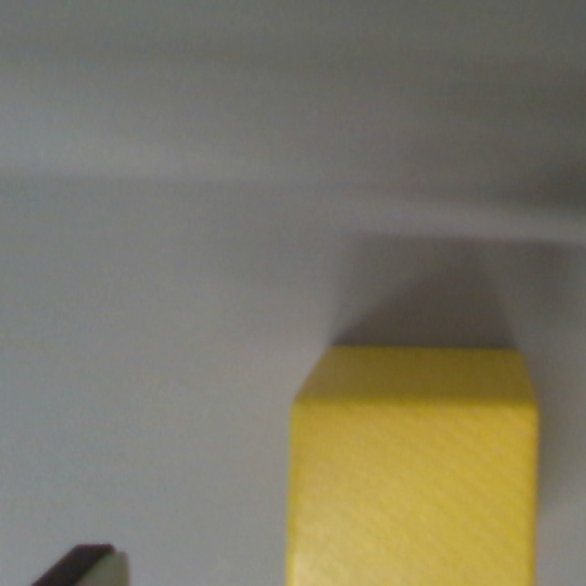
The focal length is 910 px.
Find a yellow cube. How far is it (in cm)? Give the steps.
Position in the image: (415, 437)
Edge pixels: (291, 466), (536, 466)
Span in the image = 536 − 291 = 245 px
Real span ≈ 4.1 cm
Distance = focal length × real span ÷ span in the image = 910 × 4.1 ÷ 245 = 15.2 cm
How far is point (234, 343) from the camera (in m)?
0.198
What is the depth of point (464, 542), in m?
0.155
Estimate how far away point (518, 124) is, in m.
0.191
